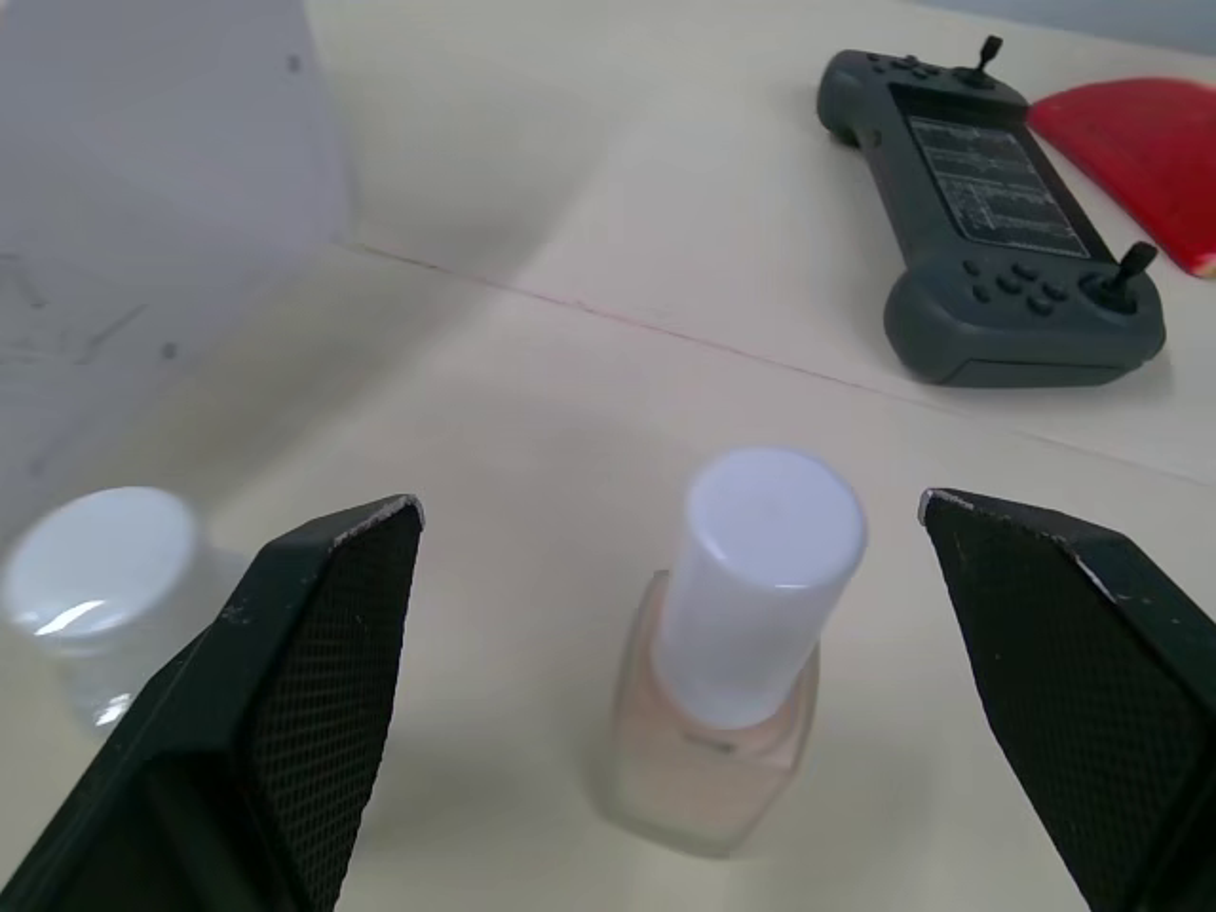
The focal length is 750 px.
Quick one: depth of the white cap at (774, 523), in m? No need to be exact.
Around 0.09 metres.
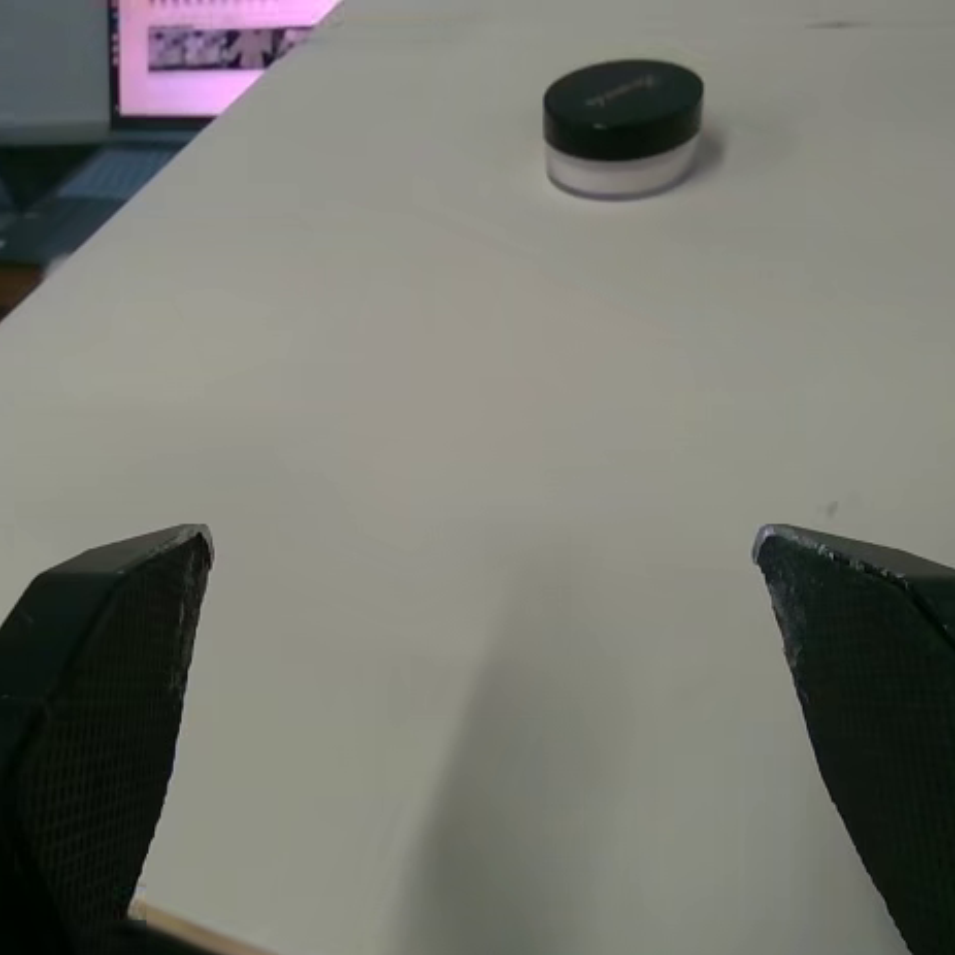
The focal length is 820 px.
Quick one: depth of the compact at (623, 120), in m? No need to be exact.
Around 0.26 metres.
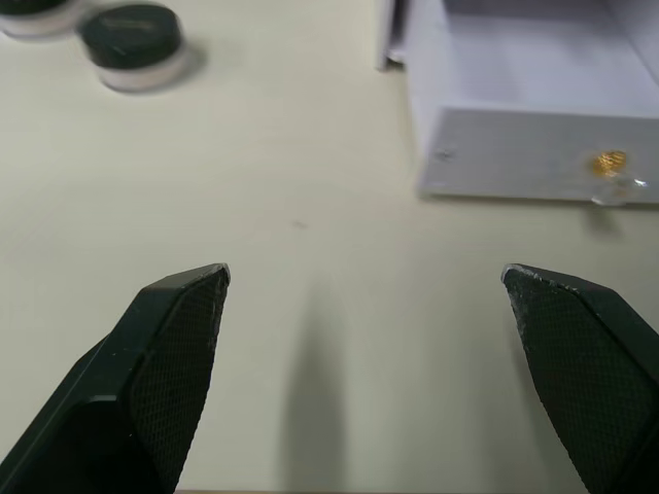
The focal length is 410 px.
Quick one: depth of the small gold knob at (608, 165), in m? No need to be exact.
Around 0.16 metres.
